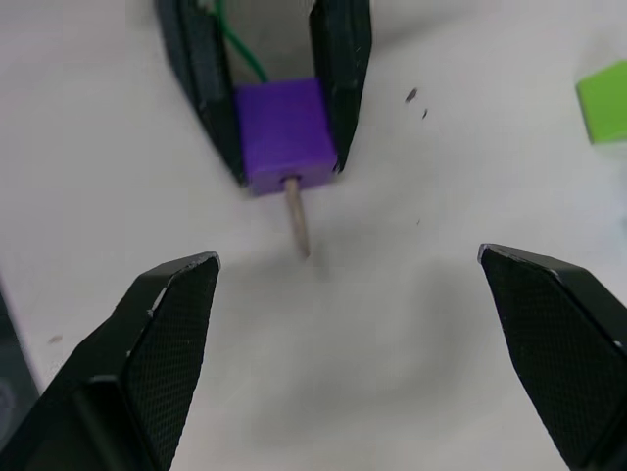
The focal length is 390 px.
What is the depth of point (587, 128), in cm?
16.8
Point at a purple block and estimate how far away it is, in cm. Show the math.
Pixel: (286, 137)
Endpoints: (279, 82), (292, 176)
Size in pixels = sqrt((292 - 279)^2 + (176 - 82)^2) = 95 px
Physical size ≈ 2.9 cm
Depth = focal length * physical size / size in pixels = 390 * 2.9 / 95 = 11.9 cm
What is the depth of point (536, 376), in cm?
7.8
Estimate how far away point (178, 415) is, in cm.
7.3
